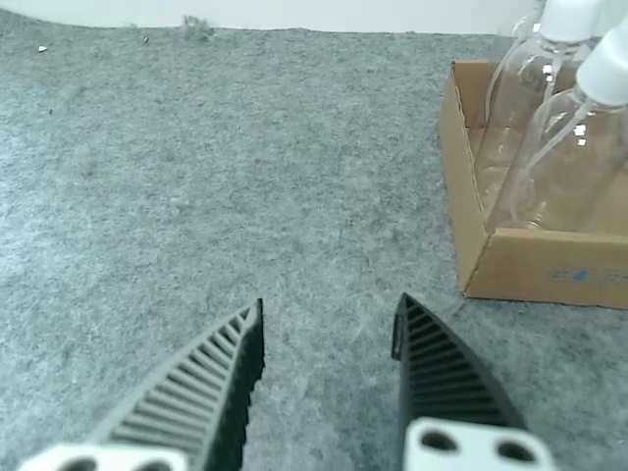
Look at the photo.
What's the camera depth reading for the box at (530, 265), in cm? Use a full sentence.
The depth of the box at (530, 265) is 19.8 centimeters.
What's the distance from my viewpoint to the spot at (206, 229), in cm? Use a full sentence.
The estimated depth of the spot at (206, 229) from the camera is 25.1 centimeters.
Distance between the spot at (137, 264) and the box at (530, 265) please
Use cm. Use a full sentence.
A straight line from the spot at (137, 264) to the box at (530, 265) would be 19.8 centimeters long.
Along the viewing direction, how far away is the spot at (486, 160), in cm? Use a full sentence.
The spot at (486, 160) has a depth from the camera of 26.8 centimeters.
Depth estimate for the spot at (171, 389), please. Use cm. Use a full sentence.
From where the picture was taken, the spot at (171, 389) is about 9.4 centimeters away.
How much farther away does the spot at (137, 264) sit than the spot at (372, 404), in cm? Use a full sentence.
Along the optical axis, the spot at (137, 264) is offset behind the spot at (372, 404) by 5.4 centimeters.
